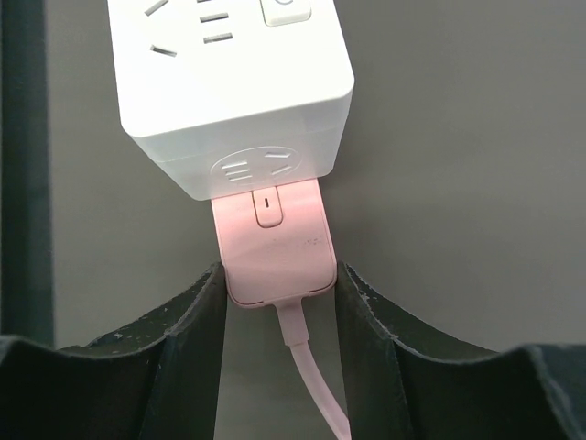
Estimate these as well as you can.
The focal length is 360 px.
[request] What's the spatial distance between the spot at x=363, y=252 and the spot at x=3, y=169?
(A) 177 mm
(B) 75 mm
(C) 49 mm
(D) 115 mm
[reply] (A) 177 mm
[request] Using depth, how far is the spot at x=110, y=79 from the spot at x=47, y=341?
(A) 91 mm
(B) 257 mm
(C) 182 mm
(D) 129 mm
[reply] (D) 129 mm
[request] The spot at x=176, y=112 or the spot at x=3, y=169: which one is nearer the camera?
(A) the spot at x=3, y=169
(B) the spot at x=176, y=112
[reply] (B) the spot at x=176, y=112
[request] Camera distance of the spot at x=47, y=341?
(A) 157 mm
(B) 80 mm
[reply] (A) 157 mm
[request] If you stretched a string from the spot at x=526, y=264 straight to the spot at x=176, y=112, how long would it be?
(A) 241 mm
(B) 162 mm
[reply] (B) 162 mm
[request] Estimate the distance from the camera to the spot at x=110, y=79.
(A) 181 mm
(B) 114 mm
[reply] (A) 181 mm
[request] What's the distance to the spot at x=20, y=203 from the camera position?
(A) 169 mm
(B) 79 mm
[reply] (A) 169 mm
